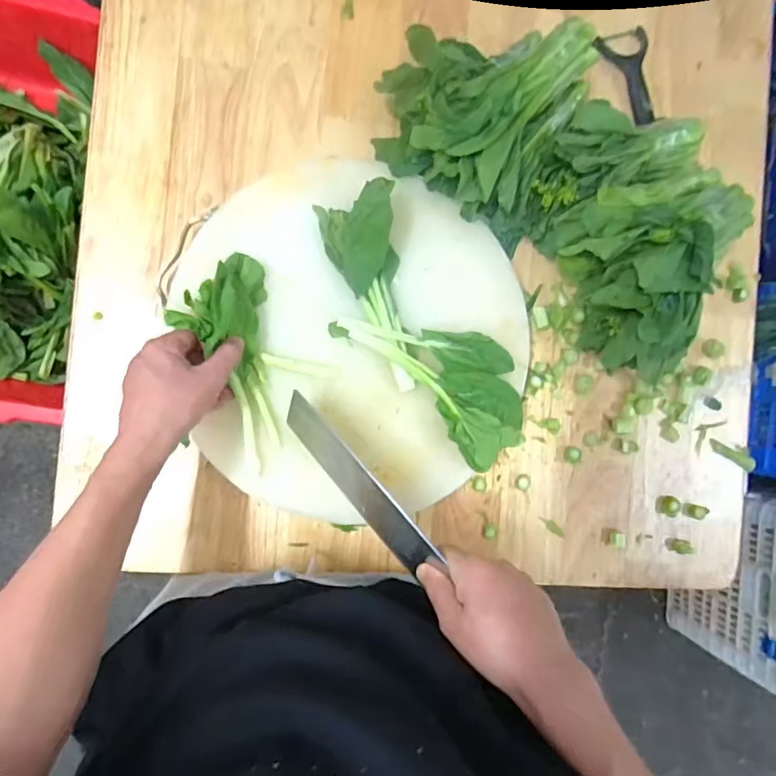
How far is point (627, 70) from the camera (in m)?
0.622
